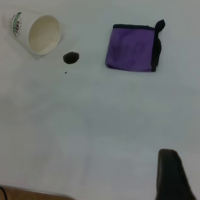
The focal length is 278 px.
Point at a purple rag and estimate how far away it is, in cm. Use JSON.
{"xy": [132, 53], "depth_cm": 59.3}
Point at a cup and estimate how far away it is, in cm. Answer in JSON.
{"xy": [36, 32], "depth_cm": 60.1}
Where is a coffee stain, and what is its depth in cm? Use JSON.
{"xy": [71, 57], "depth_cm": 61.0}
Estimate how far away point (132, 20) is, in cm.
65.4
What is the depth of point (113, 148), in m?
0.491
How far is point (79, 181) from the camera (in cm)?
46.7
